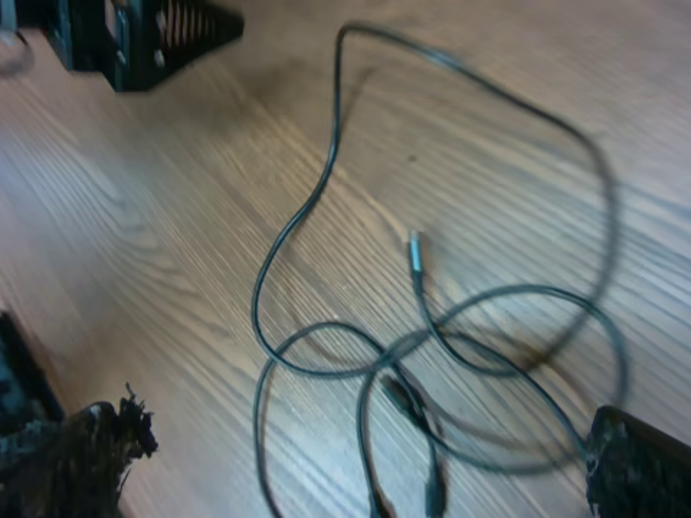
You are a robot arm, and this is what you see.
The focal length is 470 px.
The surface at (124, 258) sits 455 mm from the camera.
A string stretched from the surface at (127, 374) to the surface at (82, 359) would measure 66 mm.
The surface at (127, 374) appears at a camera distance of 442 mm.
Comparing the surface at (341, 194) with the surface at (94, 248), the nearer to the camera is the surface at (341, 194).
